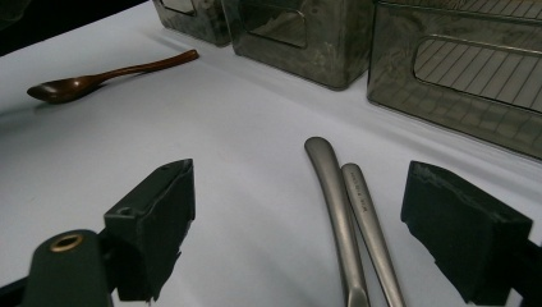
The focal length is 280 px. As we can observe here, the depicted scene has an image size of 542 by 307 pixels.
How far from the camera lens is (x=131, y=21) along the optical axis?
1.536 ft

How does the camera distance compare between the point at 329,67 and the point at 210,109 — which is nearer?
the point at 329,67

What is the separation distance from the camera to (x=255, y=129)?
222 millimetres

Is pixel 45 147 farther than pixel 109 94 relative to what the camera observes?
No

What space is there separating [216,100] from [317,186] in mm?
136

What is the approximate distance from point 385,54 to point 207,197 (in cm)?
15.4

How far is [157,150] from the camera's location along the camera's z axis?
22.4 centimetres

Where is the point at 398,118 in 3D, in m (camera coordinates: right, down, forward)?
(0.094, -0.026, 0.204)

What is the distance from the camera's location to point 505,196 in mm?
149

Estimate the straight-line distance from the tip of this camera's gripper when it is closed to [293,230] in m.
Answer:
0.06

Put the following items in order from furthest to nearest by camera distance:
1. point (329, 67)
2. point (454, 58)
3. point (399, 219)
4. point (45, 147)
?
point (45, 147) → point (329, 67) → point (454, 58) → point (399, 219)

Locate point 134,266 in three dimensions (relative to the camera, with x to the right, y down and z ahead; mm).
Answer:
(-31, 26, 64)

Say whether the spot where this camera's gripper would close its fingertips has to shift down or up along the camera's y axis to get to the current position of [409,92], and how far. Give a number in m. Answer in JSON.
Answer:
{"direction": "up", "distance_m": 0.049}

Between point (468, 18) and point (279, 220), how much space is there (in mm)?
149

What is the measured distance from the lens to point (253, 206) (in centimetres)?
17.2

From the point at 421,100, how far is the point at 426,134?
0.079ft

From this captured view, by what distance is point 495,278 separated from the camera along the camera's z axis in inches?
2.51

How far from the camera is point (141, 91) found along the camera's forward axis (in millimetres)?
294

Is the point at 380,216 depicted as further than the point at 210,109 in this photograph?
No

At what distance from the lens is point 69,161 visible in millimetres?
232

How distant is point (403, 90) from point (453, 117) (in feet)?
0.12

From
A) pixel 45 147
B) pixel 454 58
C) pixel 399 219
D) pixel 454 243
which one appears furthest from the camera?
pixel 45 147

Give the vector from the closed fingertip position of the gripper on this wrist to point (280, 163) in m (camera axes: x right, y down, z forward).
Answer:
(-0.002, 0.000, 0.081)

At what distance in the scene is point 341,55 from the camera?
0.713 ft

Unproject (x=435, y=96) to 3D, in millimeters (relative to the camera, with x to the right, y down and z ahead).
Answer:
(108, -37, 181)

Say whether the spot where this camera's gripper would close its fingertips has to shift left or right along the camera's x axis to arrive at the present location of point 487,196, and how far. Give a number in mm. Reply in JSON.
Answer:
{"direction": "right", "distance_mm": 45}
